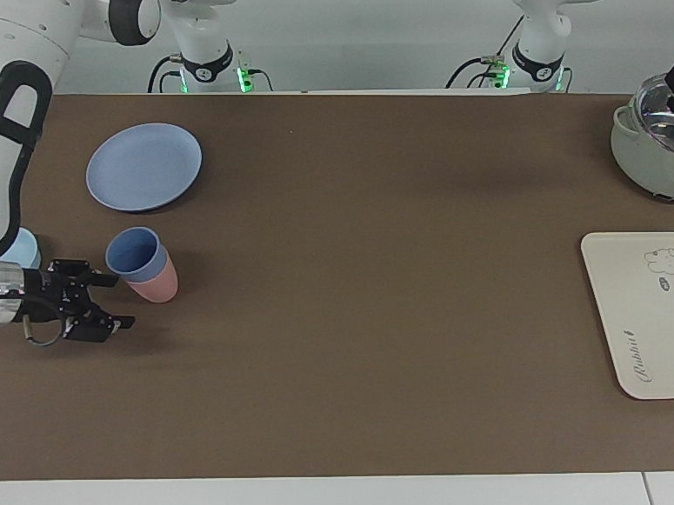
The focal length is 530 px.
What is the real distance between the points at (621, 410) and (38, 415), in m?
0.908
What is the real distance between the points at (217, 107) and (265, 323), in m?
0.545
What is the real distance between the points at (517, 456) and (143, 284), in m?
0.637
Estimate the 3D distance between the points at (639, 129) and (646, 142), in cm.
3.1
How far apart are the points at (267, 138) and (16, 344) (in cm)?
58.9
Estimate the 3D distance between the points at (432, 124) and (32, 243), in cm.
82.4
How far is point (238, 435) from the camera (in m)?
0.817
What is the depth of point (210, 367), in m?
0.876
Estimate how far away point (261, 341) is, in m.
0.902
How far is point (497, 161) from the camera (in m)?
1.138
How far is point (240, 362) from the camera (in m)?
0.879
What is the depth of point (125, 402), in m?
0.839
